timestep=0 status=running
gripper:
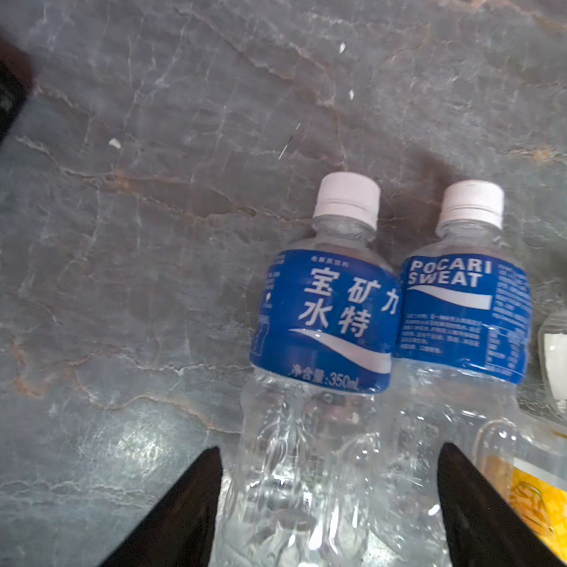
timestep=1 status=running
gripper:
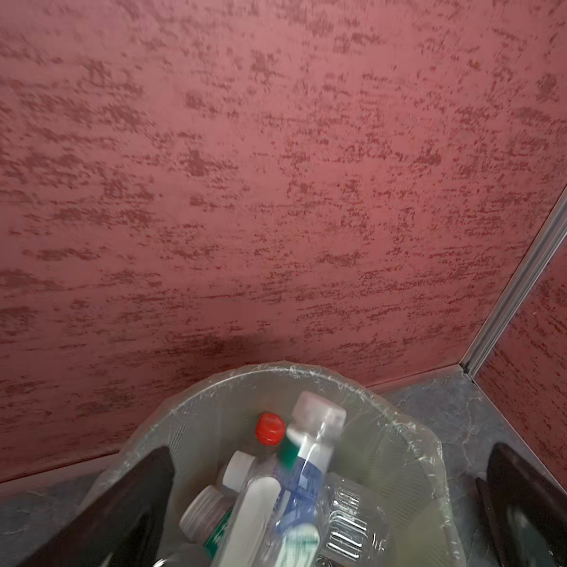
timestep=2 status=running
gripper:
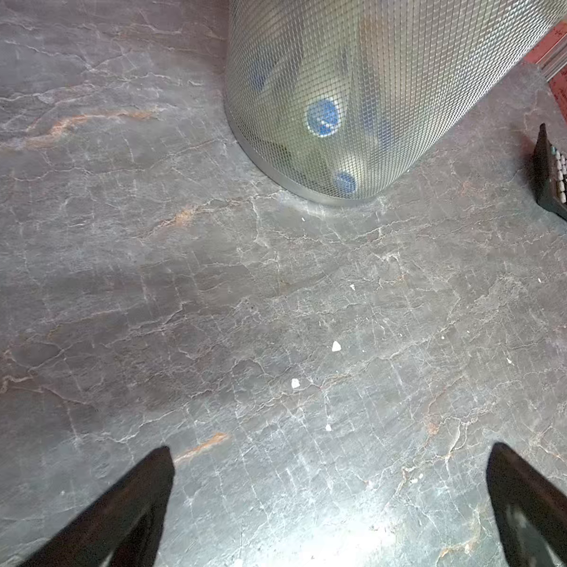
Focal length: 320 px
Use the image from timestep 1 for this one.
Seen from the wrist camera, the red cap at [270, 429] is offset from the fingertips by 58 mm to the left.
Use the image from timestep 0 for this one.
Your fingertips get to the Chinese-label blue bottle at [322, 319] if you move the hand 2 mm to the left, 22 mm up and 40 mm forward.
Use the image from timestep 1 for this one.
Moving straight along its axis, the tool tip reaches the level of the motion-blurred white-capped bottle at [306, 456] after 145 mm.
